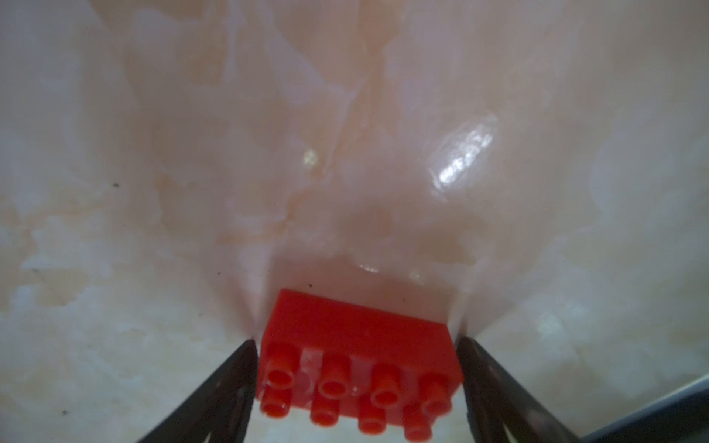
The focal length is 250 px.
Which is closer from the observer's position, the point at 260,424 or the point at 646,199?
the point at 646,199

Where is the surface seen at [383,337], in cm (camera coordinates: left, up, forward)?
(-0.8, -3.9, 8.1)

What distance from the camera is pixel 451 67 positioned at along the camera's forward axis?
5.8 centimetres

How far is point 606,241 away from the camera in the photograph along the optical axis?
77mm

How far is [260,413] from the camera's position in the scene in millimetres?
124

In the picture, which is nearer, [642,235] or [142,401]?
[642,235]

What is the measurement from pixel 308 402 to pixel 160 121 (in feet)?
0.292

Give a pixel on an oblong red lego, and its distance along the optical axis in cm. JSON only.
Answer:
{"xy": [360, 346], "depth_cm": 7.7}

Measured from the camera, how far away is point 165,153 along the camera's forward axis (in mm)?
69

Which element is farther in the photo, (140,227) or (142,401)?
(142,401)

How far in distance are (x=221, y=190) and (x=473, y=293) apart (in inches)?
3.48

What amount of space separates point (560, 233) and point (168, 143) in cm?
11.7

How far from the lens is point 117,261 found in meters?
0.085

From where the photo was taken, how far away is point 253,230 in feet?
0.257

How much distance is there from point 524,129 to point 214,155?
8.2 cm

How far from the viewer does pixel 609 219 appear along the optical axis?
0.242 ft

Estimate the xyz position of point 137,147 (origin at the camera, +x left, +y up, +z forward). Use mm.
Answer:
(60, 16, 68)

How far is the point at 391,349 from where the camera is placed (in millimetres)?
79
